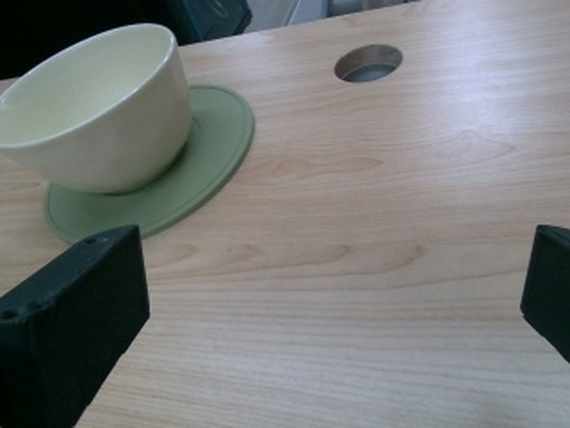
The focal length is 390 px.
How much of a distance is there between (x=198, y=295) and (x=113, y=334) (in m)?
0.114

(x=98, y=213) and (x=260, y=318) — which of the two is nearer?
(x=260, y=318)

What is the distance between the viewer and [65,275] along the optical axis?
69 millimetres

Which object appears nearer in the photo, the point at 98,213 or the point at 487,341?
the point at 487,341

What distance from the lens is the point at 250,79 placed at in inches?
12.25

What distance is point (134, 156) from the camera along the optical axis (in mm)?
219

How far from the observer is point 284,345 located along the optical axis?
162 mm

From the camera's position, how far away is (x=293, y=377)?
153 millimetres

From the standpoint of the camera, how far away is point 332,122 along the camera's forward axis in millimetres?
245

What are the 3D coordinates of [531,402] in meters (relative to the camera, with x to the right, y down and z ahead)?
(0.081, 0.062, 0.123)

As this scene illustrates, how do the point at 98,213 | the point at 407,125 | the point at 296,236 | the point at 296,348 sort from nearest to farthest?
the point at 296,348 → the point at 296,236 → the point at 407,125 → the point at 98,213

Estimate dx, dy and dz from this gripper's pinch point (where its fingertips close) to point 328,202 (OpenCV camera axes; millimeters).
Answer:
(9, -13, 92)

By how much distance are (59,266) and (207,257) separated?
0.133 metres

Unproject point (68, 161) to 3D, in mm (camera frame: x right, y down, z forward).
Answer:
(-112, -27, 205)

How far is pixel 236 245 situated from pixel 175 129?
82 millimetres

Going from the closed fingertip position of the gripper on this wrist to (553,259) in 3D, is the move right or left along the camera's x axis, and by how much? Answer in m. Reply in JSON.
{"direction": "right", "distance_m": 0.043}

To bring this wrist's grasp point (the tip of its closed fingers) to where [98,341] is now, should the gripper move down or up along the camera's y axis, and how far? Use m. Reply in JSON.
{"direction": "down", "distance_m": 0.018}

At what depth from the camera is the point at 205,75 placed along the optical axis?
0.337 meters

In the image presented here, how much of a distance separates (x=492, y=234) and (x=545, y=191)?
3.4cm

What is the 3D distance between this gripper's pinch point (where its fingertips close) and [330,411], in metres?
0.072

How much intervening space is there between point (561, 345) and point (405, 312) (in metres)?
0.077

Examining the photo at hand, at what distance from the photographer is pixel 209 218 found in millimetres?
223

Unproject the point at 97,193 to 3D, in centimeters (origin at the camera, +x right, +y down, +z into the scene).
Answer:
(-12.6, -1.4, 26.5)

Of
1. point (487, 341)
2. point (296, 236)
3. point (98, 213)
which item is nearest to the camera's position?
point (487, 341)

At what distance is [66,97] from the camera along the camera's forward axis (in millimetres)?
274

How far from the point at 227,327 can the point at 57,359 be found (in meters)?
0.117

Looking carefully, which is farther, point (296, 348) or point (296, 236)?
point (296, 236)
